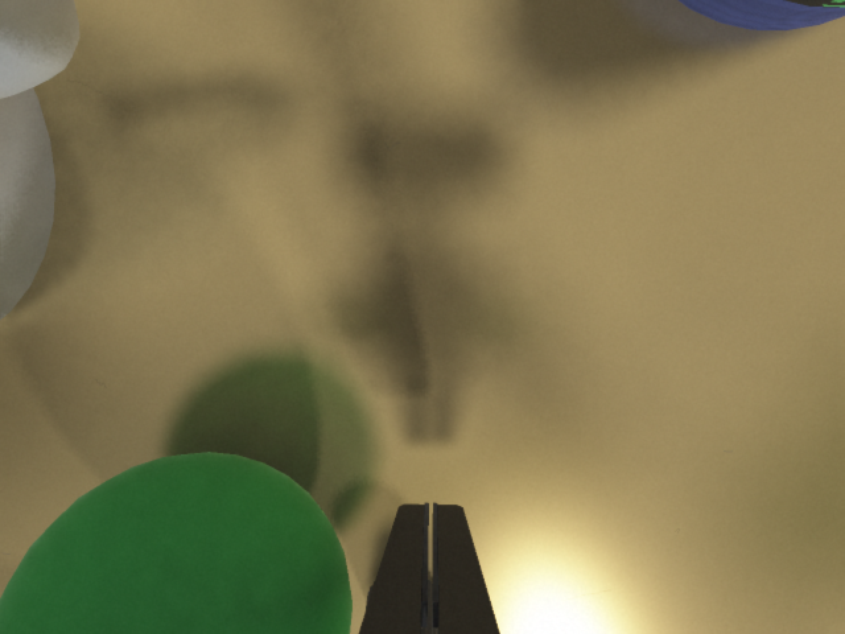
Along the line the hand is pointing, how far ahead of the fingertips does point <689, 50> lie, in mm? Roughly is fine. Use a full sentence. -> The approach-axis offset between the TCP and point <689, 50> is 16 millimeters.
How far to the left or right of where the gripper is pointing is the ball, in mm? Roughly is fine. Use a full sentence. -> In the left-right direction, the ball is displaced from the claw by 34 millimeters left.
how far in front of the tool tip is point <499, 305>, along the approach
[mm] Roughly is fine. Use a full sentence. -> Along where the gripper points, the separation between its tips and point <499, 305> is 15 millimeters.
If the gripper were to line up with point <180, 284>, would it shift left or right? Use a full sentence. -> To grasp point <180, 284>, the jaws have to slide left.
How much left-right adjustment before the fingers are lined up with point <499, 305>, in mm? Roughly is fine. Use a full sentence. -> In the left-right direction, point <499, 305> is displaced from the claw by 14 millimeters right.
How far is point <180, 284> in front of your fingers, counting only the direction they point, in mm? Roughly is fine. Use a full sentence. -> The forward offset of point <180, 284> from the gripper's fingertips along the tool axis is 14 millimeters.
